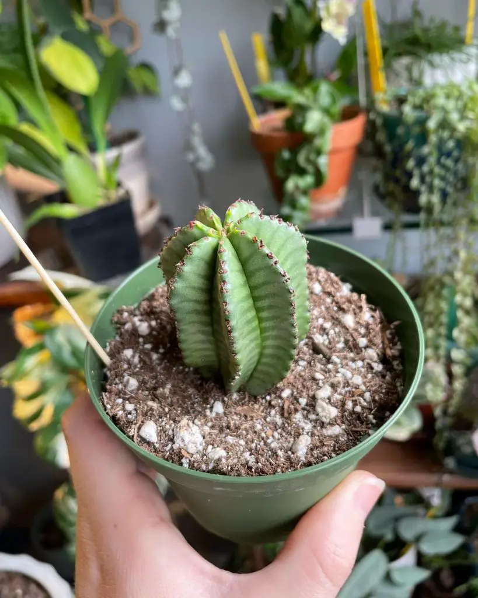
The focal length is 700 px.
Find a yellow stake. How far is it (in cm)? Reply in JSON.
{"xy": [240, 80], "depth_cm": 75.7}
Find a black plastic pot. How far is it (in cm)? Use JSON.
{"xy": [103, 241], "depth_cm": 76.8}
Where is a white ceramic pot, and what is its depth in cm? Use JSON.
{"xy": [132, 172], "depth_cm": 85.8}
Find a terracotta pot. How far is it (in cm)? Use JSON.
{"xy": [337, 156], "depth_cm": 71.1}
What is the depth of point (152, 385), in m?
0.49
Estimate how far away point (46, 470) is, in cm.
91.4
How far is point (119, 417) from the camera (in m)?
0.47
